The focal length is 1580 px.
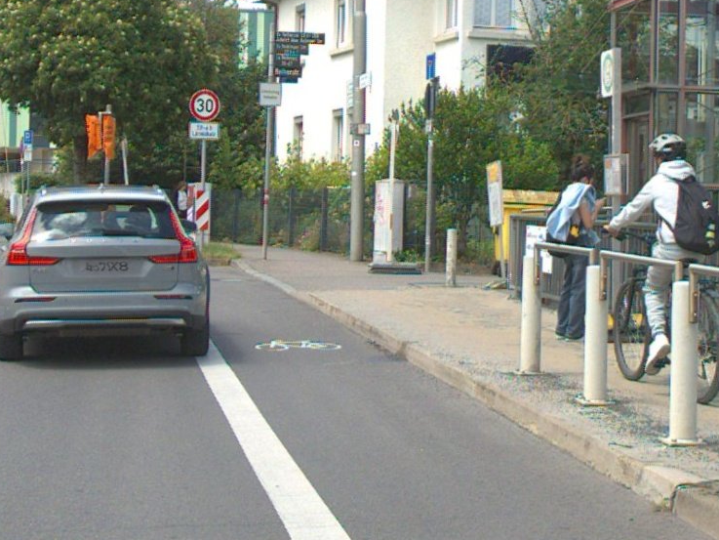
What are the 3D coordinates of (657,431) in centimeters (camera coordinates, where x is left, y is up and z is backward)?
(-164, -84, -876)

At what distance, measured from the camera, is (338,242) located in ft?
108

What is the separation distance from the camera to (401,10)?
3929 centimetres

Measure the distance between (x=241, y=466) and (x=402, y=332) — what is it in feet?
19.5

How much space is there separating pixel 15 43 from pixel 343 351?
27687mm

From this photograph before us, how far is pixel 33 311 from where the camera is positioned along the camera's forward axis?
12587 mm

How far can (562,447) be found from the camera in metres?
9.01

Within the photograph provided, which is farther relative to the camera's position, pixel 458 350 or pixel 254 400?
pixel 458 350

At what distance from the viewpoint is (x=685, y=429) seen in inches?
335

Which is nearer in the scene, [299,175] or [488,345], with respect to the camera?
[488,345]

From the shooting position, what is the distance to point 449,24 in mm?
39175

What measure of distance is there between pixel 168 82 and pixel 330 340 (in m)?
27.0

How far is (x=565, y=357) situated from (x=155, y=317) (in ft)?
10.7

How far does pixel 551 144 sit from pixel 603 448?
21.1 m

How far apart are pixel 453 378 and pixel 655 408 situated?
265 cm

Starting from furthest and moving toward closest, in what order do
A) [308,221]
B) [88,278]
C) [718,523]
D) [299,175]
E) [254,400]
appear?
[299,175], [308,221], [88,278], [254,400], [718,523]

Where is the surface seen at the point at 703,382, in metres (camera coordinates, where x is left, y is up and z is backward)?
(-2.19, -0.68, -10.11)

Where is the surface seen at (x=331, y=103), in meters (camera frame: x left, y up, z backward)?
(0.79, 4.38, -43.46)

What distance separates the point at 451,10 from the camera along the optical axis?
39.4 metres

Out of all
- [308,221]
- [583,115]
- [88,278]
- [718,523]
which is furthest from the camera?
[308,221]

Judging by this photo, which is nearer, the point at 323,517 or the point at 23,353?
the point at 323,517

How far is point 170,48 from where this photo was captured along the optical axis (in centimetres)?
4060

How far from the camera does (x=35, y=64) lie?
3997 cm
